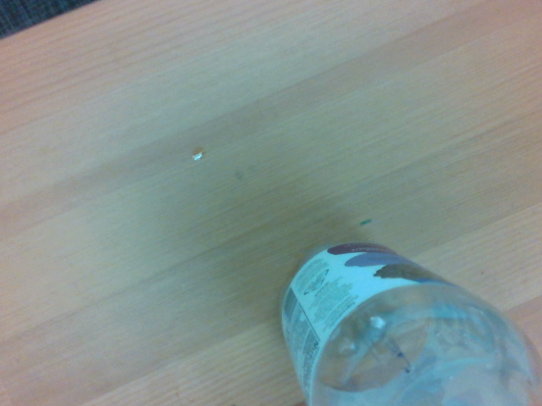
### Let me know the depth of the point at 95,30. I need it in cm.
26.5 cm

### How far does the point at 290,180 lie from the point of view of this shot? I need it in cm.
27.8 cm

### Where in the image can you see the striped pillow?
Not in this picture

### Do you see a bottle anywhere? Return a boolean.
True

